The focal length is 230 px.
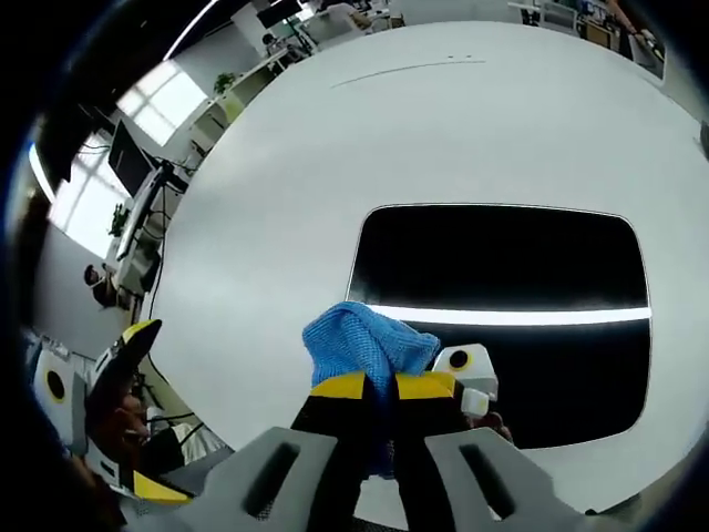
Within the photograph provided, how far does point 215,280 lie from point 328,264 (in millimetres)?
159

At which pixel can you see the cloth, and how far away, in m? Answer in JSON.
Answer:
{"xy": [360, 338], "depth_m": 0.104}

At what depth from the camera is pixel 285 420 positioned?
0.475 ft

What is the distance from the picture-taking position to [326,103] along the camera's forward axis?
30.8 centimetres

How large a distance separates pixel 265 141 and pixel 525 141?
38.4cm

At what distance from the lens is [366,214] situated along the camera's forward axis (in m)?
0.186

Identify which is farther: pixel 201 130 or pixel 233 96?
pixel 201 130

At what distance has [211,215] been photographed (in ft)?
1.002

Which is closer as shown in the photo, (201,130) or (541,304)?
(541,304)

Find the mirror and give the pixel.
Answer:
(510, 277)

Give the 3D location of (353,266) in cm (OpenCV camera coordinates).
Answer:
(-1.0, -0.2, 16.9)

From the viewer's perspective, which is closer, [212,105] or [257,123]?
[257,123]

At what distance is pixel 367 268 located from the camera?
163mm

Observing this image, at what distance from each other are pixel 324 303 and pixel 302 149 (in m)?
0.210

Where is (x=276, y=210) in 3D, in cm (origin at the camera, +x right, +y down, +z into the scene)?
(-9.8, -6.5, 23.3)

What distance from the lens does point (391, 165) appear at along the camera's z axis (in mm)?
198

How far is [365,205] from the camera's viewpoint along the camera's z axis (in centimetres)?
19.0

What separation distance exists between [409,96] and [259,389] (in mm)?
365

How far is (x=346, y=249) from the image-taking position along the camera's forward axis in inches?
7.11
